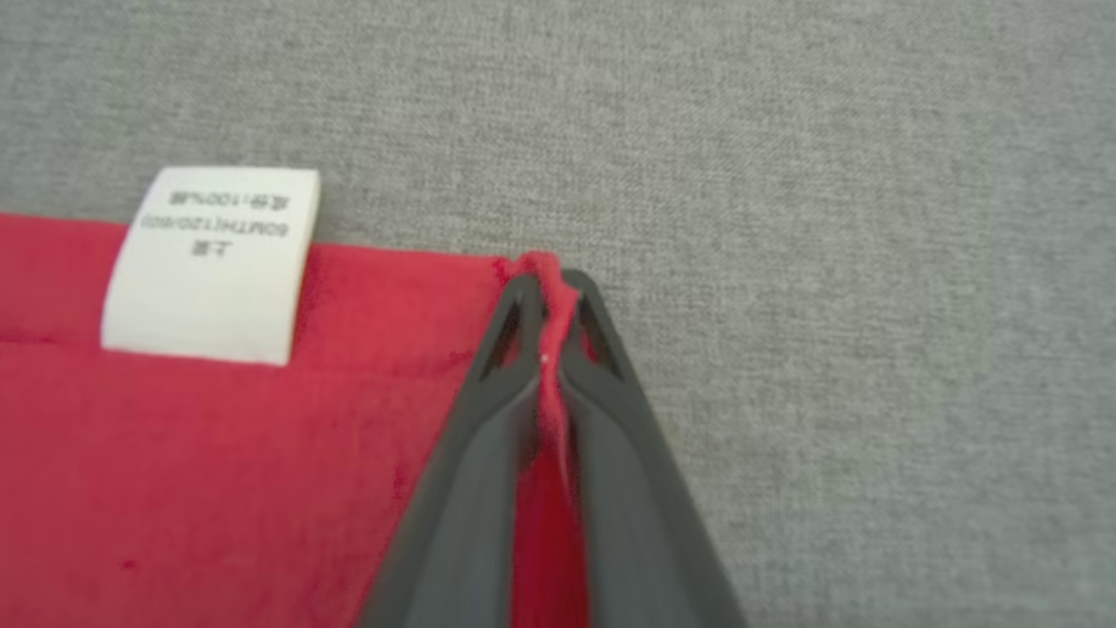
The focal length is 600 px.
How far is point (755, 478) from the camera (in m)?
0.096
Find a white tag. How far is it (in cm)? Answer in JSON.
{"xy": [216, 262], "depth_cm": 9.1}
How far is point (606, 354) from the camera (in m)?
0.085
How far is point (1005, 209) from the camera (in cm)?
12.0
